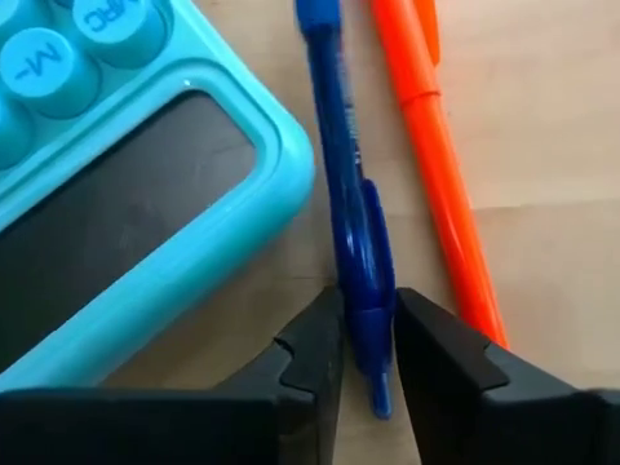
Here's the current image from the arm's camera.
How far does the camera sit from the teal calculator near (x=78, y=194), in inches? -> 3.7in
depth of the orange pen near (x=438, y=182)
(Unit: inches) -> 4.3in
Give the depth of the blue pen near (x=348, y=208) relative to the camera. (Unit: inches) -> 3.8in
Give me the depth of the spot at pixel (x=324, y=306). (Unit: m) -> 0.089m
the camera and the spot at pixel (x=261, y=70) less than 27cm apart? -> yes
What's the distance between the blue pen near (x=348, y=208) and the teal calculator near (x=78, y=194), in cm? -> 6.0cm
